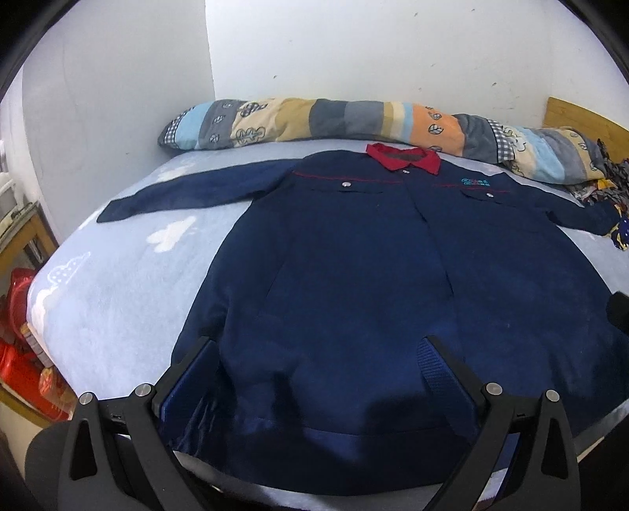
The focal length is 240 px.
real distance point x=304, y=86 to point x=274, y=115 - 16.4 in
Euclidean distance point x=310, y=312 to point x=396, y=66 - 42.8 in
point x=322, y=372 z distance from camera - 5.5 in
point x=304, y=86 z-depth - 34.6 in
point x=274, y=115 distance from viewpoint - 25.7 in
